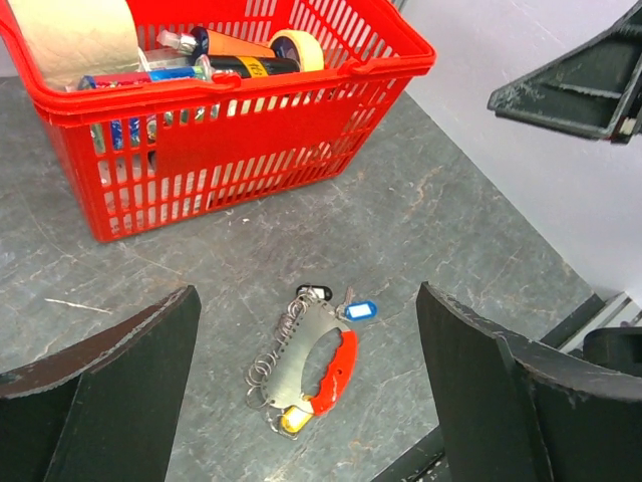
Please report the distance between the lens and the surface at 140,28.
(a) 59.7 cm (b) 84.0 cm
a
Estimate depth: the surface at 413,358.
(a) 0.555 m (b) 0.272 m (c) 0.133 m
a
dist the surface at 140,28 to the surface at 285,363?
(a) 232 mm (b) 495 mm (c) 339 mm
b
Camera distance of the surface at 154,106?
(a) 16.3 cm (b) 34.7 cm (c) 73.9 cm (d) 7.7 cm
b
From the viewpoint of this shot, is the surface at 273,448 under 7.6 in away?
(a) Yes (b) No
b
